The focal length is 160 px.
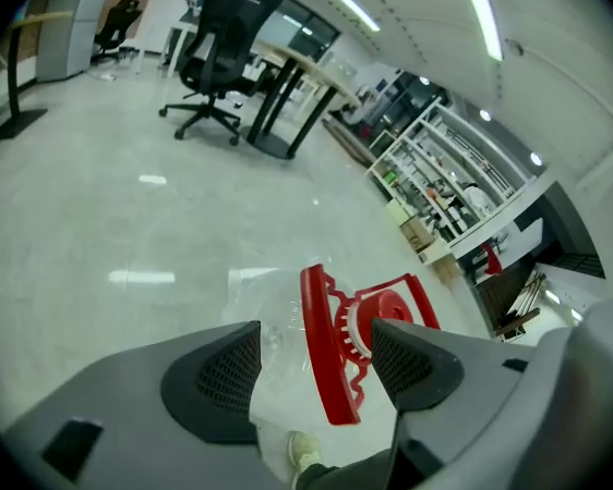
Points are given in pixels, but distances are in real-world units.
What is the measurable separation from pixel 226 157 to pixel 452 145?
3.00m

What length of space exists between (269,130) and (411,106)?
7565 millimetres

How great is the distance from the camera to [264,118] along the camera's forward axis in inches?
43.71

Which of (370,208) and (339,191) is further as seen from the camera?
(370,208)

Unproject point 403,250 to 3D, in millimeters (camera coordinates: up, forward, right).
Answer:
(-74, 1744, 1122)

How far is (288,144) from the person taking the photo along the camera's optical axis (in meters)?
1.65

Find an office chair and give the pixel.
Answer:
(219, 43)

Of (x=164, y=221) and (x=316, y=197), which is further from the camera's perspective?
(x=316, y=197)

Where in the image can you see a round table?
(301, 66)

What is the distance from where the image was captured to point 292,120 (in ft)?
8.19

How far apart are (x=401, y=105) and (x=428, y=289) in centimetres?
757.6

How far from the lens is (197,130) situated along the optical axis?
0.96 m

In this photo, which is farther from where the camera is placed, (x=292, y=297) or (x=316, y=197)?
(x=316, y=197)

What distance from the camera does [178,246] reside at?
1.729ft

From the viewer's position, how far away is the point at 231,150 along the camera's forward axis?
1036 mm

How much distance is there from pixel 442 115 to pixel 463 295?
335.6 centimetres

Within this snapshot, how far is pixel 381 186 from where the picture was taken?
3019mm

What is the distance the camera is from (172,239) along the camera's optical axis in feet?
1.73

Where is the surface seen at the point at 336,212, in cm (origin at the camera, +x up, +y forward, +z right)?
(26.8, 133.5, 24.8)
